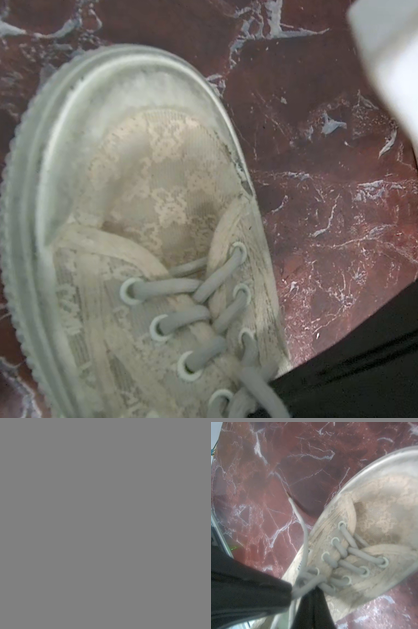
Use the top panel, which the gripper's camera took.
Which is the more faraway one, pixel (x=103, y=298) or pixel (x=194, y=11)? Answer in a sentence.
That's pixel (x=194, y=11).
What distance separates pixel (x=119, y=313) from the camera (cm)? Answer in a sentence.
It's about 13.1cm away.
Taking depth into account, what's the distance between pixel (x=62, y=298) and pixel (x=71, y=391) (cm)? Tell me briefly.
approx 2.8cm
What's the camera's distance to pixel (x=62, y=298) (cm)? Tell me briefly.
Roughly 12.7cm.
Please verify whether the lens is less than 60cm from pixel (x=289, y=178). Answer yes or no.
Yes
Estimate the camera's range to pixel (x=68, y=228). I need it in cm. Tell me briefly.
Around 13.0cm.
